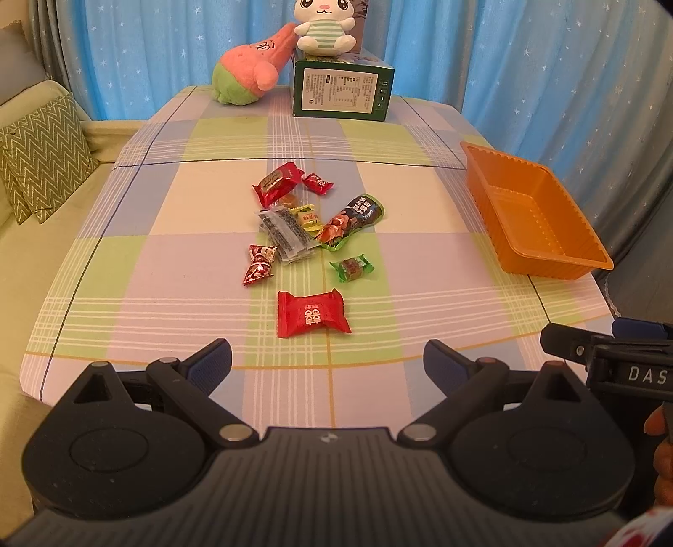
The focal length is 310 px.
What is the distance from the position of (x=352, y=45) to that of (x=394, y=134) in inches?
8.20

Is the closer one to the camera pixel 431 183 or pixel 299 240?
pixel 299 240

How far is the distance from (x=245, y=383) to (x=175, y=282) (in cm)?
14.0

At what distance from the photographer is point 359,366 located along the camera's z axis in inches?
11.05

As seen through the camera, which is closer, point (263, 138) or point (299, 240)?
point (299, 240)

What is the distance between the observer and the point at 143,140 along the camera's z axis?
1.651ft

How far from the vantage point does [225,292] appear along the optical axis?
0.317 metres

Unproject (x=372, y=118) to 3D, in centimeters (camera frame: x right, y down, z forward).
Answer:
(9.7, -32.2, 62.6)

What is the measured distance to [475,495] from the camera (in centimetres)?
4.0

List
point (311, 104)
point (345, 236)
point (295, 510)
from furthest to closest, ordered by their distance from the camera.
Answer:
1. point (311, 104)
2. point (345, 236)
3. point (295, 510)

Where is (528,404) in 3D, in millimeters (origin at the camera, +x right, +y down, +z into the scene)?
(51, 35, 62)

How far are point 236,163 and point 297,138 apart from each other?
0.131 m

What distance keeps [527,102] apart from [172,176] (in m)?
1.000

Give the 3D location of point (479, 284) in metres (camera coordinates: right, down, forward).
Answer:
(0.190, 0.022, 0.362)

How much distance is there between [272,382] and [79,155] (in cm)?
123.1

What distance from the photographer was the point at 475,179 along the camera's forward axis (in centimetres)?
44.8

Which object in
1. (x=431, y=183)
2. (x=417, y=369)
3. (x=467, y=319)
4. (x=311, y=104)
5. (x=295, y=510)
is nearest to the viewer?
(x=295, y=510)

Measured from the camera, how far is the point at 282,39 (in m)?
0.583

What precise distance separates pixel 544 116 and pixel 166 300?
1.154 metres

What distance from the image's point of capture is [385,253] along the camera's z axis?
378 millimetres

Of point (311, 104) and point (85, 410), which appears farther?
point (311, 104)

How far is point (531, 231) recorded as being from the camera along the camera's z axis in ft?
1.478

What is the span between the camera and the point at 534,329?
1.055 feet
